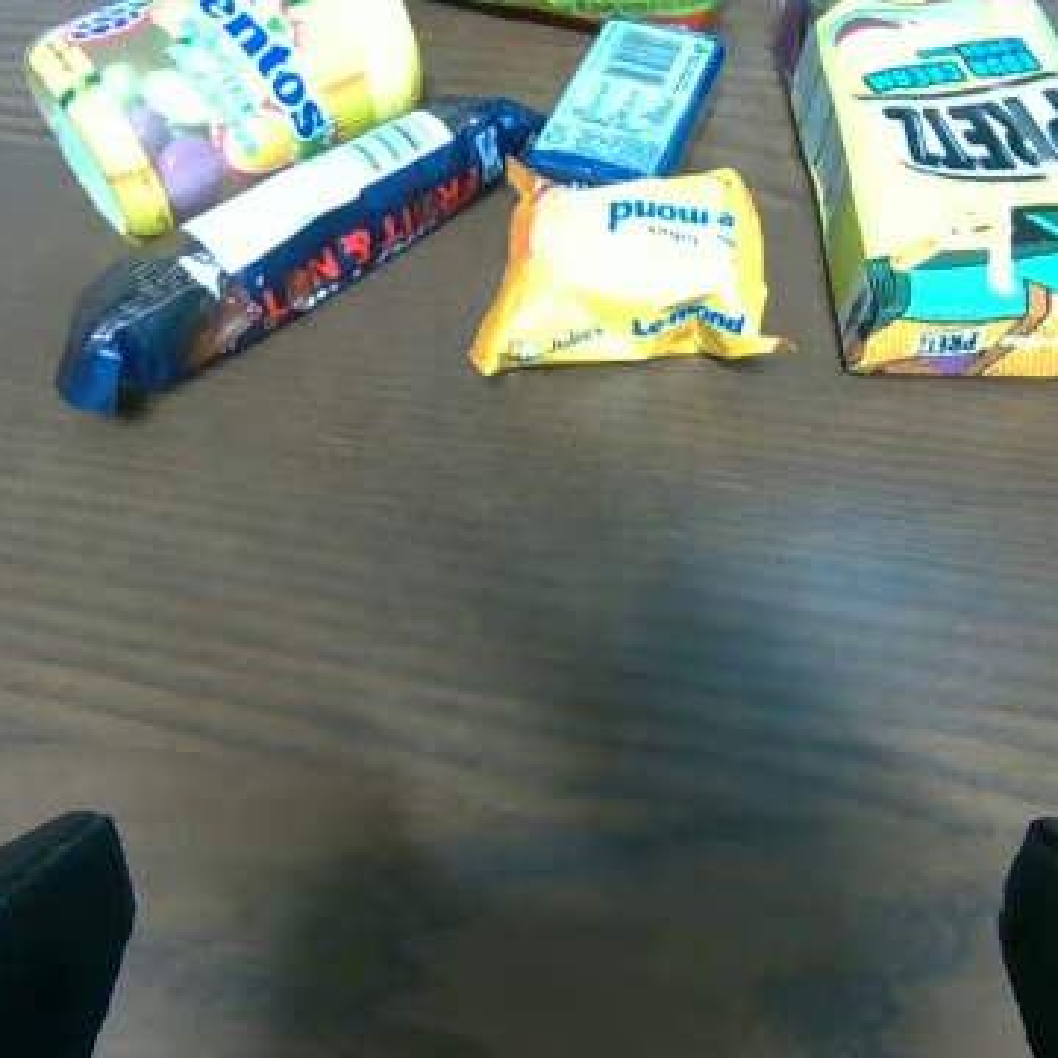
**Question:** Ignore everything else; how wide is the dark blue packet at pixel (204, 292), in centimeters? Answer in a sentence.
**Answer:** Measured across, the dark blue packet at pixel (204, 292) comes to 3.1 centimeters.

